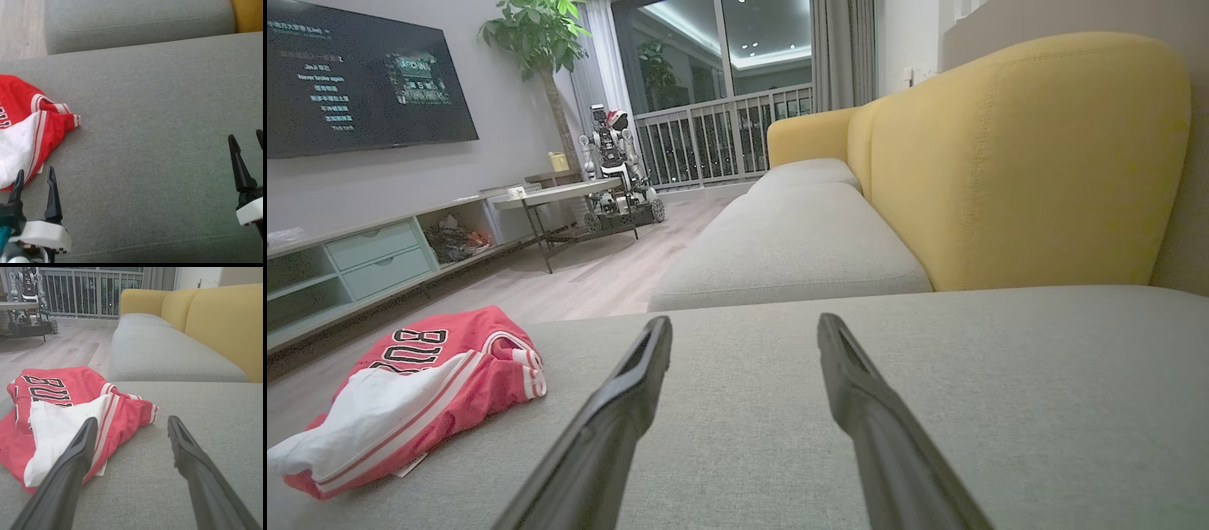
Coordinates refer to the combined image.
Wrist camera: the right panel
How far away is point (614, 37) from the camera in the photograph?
12.086 feet

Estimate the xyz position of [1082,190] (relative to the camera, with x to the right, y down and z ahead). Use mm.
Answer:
(491, -149, 501)

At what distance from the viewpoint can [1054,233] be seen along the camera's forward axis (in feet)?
1.75

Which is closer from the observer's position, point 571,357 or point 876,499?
point 876,499

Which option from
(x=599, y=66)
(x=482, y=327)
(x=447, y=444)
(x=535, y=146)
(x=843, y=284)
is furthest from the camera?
(x=599, y=66)

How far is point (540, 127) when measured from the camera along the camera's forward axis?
3.35m

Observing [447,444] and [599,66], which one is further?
[599,66]

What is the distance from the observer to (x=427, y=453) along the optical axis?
12.67 inches

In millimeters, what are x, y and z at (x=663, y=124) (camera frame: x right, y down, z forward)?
(-855, -1926, 4098)

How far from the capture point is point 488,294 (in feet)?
6.62

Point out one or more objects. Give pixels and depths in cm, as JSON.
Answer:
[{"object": "low cabinet", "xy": [355, 258], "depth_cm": 167.9}, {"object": "garment", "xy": [414, 383], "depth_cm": 34.1}, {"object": "television", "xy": [363, 81], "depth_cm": 191.2}]

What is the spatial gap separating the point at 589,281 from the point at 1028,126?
1.94 meters

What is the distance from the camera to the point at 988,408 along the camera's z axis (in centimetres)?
27.1

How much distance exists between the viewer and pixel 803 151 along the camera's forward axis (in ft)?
9.15

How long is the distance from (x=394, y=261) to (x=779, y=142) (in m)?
2.55

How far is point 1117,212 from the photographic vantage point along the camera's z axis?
0.50 m

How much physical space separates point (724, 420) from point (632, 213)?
9.573 ft

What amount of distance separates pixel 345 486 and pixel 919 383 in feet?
1.58
